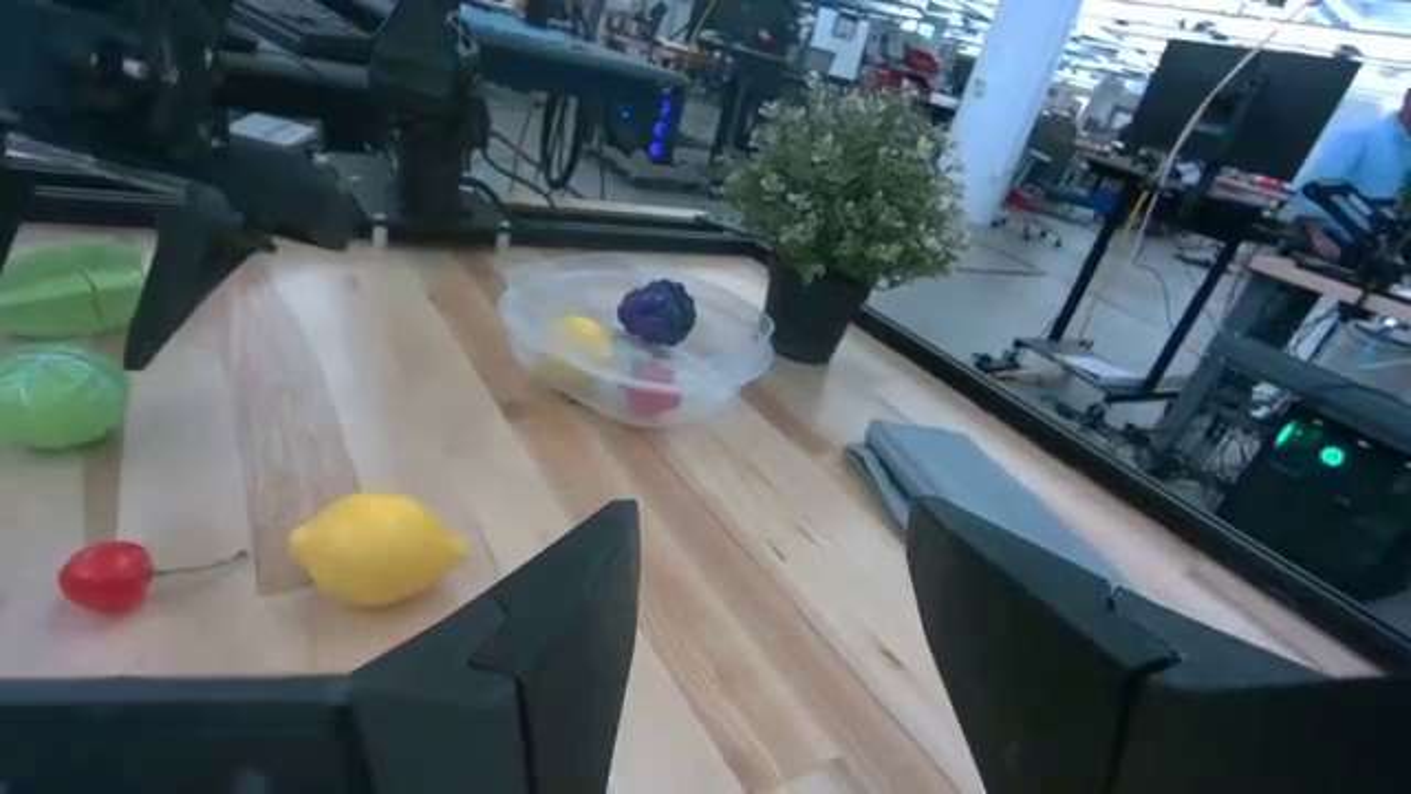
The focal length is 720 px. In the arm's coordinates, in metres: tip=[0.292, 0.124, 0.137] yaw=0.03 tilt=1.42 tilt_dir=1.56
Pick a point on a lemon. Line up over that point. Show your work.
Lemon: at (375, 550)
Where the gripper would land: below the picture
Gap right in the picture ~ -0.100 m
Gap up in the picture ~ 0.114 m
Picture right, in the arm's axes = (cos(yaw), sin(yaw)) = (cos(0.03), sin(0.03)) = (1.000, 0.030)
Picture up, in the arm's axes = (-sin(yaw), cos(yaw)) = (-0.030, 1.000)
Move = gap right * picture right + gap up * picture up = -0.100 * (1.000, 0.030) + 0.114 * (-0.030, 1.000) = (-0.103, 0.111) m
Goal = tip + move = (0.292, 0.124) + (-0.103, 0.111) = (0.189, 0.235) m
Distance to move = sqrt((-0.103)**2 + 0.111**2) = 0.151 m
Already lined up (within 0.02 m)? 0.151 >= 0.02, so no
